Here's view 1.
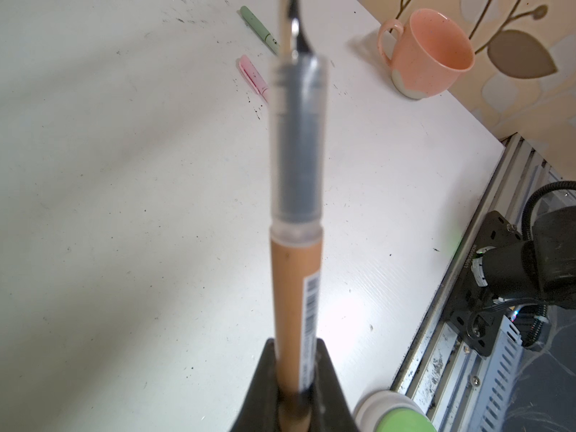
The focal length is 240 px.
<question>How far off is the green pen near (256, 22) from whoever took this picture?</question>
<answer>Approximately 35.7 cm</answer>
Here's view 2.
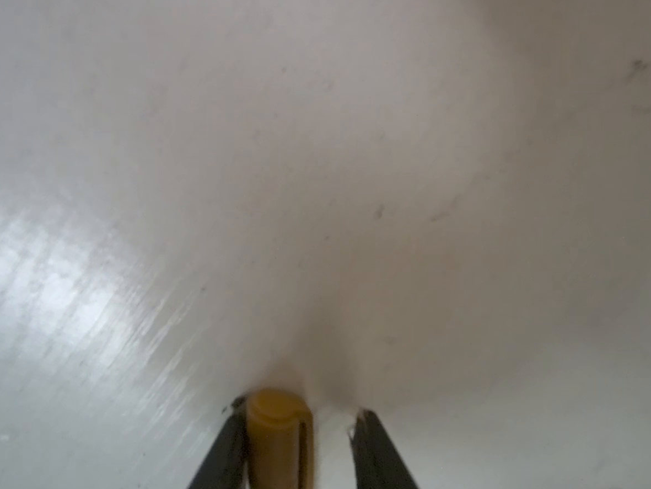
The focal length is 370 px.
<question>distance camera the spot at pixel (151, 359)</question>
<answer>Approximately 8.3 cm</answer>
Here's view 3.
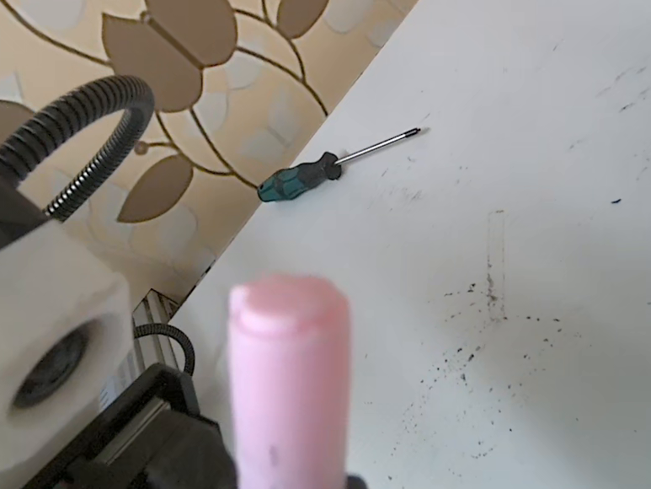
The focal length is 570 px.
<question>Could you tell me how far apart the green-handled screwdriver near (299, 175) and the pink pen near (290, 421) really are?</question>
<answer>Approximately 55.4 cm</answer>
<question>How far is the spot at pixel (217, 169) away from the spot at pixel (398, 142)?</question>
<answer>Approximately 26.5 cm</answer>
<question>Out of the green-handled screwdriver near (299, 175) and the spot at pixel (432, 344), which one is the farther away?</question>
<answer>The green-handled screwdriver near (299, 175)</answer>
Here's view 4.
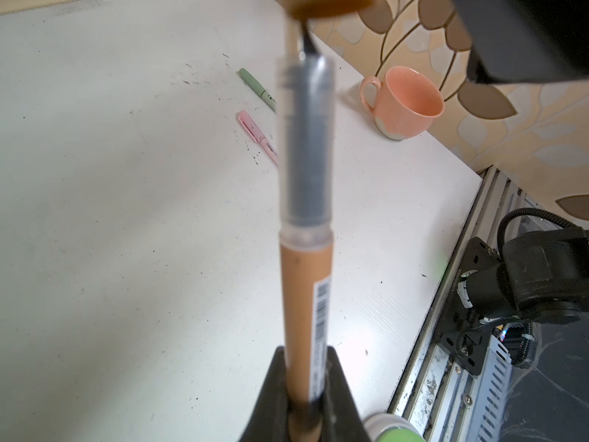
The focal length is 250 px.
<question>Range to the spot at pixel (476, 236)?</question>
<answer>Approximately 40.3 cm</answer>
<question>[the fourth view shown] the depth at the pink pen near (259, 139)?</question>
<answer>Approximately 38.2 cm</answer>
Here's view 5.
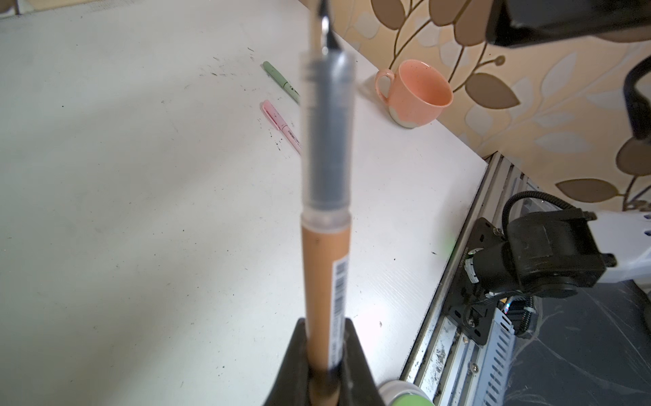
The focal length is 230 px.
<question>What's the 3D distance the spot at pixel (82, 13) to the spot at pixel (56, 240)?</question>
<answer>Approximately 35.8 cm</answer>
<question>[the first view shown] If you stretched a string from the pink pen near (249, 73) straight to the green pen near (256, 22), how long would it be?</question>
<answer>Approximately 8.7 cm</answer>
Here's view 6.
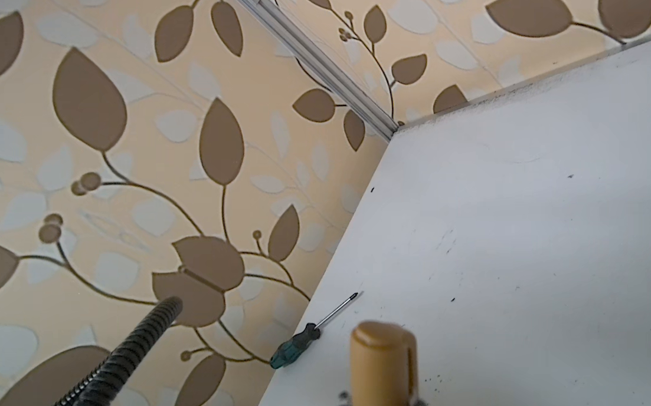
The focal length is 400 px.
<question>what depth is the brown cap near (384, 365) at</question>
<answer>Approximately 8.1 cm</answer>
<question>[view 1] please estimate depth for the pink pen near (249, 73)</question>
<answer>Approximately 33.4 cm</answer>
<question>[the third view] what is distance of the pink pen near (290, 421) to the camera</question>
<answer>Approximately 5.8 cm</answer>
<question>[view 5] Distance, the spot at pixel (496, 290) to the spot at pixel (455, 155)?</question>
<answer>Approximately 26.6 cm</answer>
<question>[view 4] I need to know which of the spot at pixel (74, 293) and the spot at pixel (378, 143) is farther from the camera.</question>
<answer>The spot at pixel (378, 143)</answer>
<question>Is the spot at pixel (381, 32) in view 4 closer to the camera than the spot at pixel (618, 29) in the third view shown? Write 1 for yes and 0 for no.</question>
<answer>0</answer>
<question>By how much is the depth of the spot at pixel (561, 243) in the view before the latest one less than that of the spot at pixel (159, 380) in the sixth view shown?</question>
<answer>46.9 cm</answer>
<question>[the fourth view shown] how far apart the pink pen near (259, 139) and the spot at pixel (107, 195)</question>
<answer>Approximately 20.5 cm</answer>
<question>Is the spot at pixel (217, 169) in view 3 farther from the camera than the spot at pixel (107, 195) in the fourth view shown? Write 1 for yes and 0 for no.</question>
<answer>1</answer>
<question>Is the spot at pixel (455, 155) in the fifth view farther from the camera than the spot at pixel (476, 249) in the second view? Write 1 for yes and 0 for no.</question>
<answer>1</answer>
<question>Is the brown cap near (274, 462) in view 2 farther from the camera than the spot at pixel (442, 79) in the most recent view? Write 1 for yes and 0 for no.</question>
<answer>0</answer>
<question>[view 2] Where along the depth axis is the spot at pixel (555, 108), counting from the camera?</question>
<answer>Approximately 8.5 cm</answer>
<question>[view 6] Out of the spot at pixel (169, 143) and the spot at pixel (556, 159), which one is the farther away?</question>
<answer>The spot at pixel (169, 143)</answer>
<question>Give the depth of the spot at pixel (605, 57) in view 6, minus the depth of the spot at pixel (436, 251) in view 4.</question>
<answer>10.4 cm</answer>
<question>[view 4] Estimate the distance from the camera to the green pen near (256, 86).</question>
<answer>Approximately 41.9 cm</answer>
